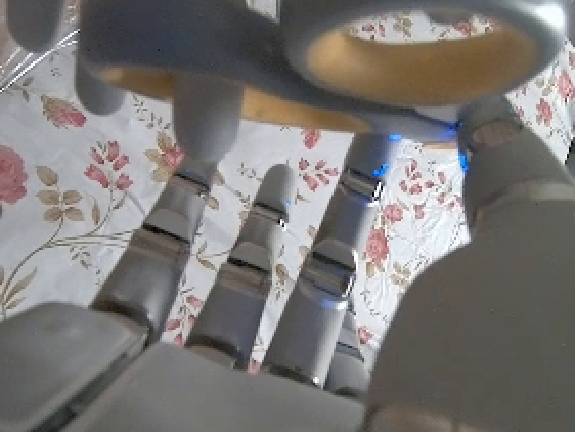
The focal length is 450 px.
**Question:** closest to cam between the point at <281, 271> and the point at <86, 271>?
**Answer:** The point at <86, 271>

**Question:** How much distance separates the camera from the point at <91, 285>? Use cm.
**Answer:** 56.7 cm

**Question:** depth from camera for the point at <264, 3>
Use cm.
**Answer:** 77.5 cm

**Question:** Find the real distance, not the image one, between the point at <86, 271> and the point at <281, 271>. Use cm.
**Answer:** 25.3 cm

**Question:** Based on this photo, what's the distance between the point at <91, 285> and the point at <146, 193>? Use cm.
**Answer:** 12.7 cm

